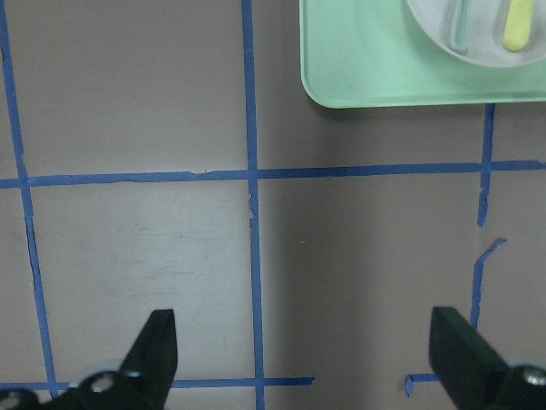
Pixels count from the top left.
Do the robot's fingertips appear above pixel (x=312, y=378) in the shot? yes
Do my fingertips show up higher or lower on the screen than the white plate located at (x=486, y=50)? lower
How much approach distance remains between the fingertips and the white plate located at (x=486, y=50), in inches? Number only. 11.6
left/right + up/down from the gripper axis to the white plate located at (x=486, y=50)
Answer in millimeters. 193 to the right, then 145 up
